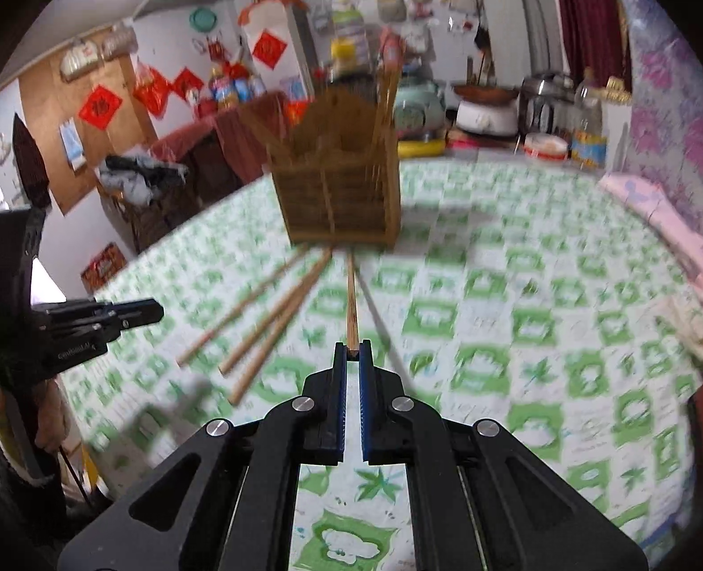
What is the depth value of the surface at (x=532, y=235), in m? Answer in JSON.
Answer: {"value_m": 0.295}
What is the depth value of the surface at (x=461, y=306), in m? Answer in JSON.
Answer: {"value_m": 0.232}
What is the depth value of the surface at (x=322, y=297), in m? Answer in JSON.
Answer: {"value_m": 0.273}
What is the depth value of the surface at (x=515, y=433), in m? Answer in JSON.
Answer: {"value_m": 0.135}
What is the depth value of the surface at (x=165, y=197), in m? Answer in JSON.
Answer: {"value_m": 1.556}
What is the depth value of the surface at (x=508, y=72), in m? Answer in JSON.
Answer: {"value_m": 1.344}
